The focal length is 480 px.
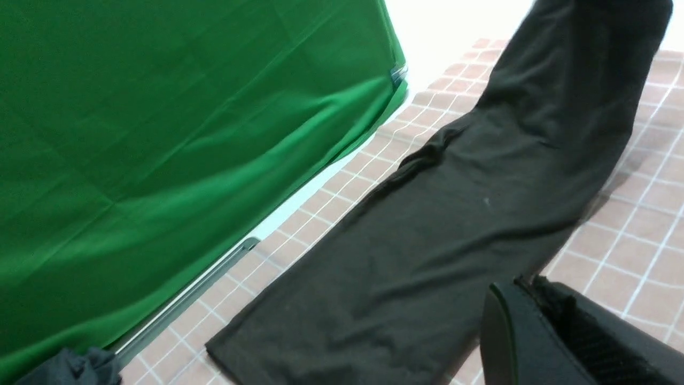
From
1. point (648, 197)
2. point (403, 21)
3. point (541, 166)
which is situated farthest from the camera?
point (403, 21)

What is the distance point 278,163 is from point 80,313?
32.1cm

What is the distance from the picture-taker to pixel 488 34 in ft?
3.140

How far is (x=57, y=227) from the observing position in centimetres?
54.0

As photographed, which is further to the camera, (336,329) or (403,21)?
(403,21)

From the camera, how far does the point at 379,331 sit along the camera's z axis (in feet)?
1.717

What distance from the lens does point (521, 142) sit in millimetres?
663

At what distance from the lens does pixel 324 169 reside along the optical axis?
0.782 metres

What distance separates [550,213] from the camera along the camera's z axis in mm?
573

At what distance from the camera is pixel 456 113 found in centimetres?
78.9

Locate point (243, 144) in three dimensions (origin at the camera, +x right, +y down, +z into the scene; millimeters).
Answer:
(-141, -77, 678)

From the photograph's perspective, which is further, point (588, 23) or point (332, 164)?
point (332, 164)

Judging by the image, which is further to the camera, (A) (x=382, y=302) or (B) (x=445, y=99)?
(B) (x=445, y=99)

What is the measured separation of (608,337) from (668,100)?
28.19 inches

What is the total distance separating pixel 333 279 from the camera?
1.957ft

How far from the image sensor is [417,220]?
0.625 metres

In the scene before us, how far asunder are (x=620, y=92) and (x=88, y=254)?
0.667 m

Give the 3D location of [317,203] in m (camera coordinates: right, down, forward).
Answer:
(-0.040, 0.007, 0.719)

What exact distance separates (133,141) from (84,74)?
0.295 feet

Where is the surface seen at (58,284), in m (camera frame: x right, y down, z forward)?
(-0.327, 0.098, 0.556)

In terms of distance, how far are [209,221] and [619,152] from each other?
0.539 m

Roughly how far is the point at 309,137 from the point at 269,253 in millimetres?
197

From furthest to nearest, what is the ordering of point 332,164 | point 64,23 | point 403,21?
point 403,21 → point 332,164 → point 64,23
